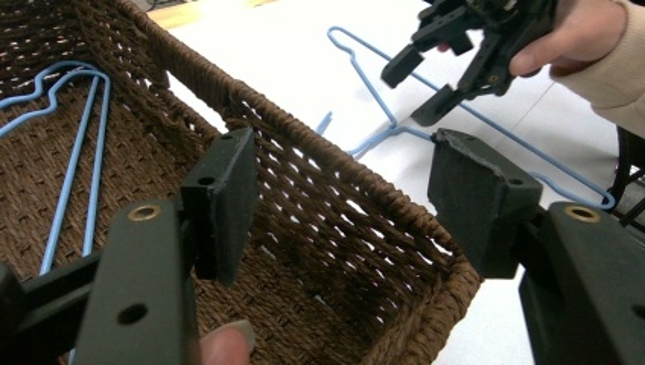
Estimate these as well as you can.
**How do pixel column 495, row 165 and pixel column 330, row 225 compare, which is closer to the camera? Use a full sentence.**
Looking at pixel column 495, row 165 and pixel column 330, row 225, what sits nearer the lens is pixel column 495, row 165.

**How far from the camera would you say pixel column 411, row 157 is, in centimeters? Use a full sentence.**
From where the picture was taken, pixel column 411, row 157 is about 32.7 cm away.

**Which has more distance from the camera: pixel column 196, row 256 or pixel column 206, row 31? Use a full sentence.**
Measured from the camera, the farther of pixel column 206, row 31 and pixel column 196, row 256 is pixel column 206, row 31.

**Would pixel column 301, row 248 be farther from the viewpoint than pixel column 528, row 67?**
no

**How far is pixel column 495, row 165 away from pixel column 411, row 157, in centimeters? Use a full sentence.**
The actual distance between pixel column 495, row 165 and pixel column 411, row 157 is close to 24.8 cm.

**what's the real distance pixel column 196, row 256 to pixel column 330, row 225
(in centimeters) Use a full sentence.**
The distance separating pixel column 196, row 256 and pixel column 330, row 225 is roughly 9.8 cm.

